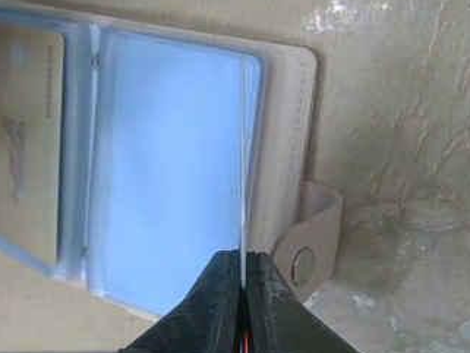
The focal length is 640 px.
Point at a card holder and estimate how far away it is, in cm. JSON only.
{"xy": [188, 100], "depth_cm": 20.2}
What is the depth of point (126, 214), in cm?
22.5
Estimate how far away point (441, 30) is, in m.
0.169
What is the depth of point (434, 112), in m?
0.174
